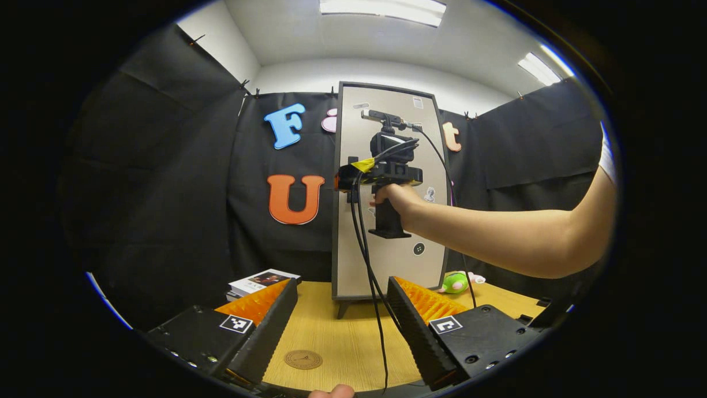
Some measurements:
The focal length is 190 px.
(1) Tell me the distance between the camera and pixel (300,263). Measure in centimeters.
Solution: About 86.4 cm.
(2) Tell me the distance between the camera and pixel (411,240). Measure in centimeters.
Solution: About 51.4 cm.
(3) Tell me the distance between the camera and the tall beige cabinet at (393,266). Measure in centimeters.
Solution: About 50.5 cm.
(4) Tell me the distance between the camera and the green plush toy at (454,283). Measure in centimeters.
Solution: About 58.1 cm.
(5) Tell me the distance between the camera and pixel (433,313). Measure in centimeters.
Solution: About 8.7 cm.
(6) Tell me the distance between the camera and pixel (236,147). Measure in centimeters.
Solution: About 91.1 cm.
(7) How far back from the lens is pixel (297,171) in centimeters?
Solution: About 95.8 cm.
